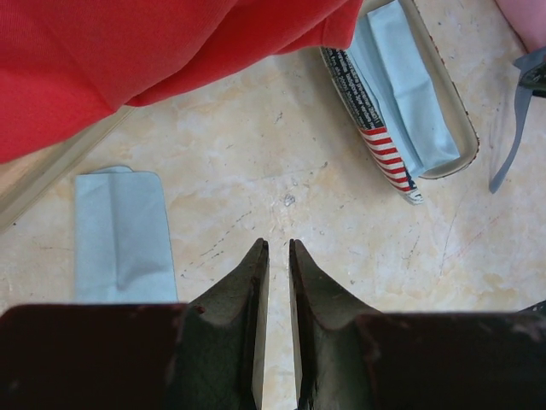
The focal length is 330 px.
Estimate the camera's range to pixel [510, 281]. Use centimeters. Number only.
34.9
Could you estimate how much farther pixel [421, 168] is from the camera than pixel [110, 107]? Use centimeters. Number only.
11.8
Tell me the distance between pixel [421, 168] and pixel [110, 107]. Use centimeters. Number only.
23.6
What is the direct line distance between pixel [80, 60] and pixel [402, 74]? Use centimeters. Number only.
22.8
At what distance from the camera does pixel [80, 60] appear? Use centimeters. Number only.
13.9
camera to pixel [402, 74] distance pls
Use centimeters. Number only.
26.7
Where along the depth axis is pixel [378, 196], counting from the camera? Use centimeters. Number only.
29.2
